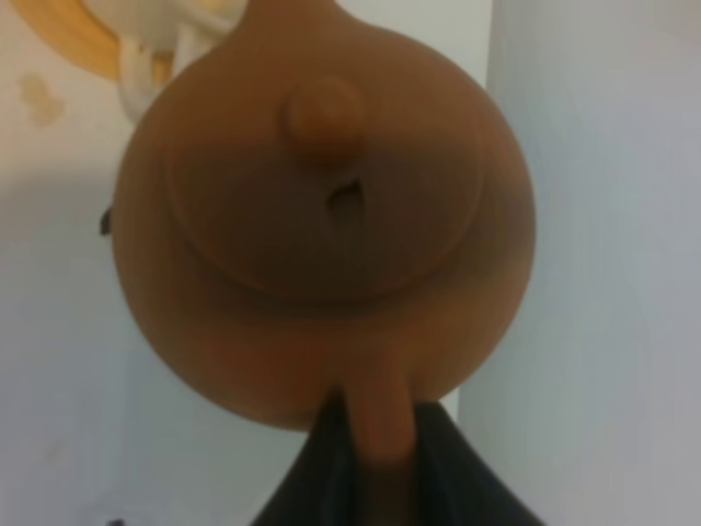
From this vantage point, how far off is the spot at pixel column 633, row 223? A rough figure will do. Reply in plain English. 0.32 metres, roughly.
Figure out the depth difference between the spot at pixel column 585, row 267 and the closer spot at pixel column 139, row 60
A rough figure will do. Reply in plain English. The spot at pixel column 585, row 267 is farther by 0.17 metres.
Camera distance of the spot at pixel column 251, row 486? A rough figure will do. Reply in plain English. The camera is 0.24 metres from the spot at pixel column 251, row 486.
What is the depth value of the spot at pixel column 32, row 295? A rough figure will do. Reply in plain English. Approximately 0.17 metres.
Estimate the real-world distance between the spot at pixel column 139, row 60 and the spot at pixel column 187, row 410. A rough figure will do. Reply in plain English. About 0.11 metres, straight-line.
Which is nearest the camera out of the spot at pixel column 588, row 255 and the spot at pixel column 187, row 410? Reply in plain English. It's the spot at pixel column 187, row 410.
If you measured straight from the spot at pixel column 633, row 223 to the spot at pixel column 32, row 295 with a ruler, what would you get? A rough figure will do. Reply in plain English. Roughly 0.27 metres in a straight line.
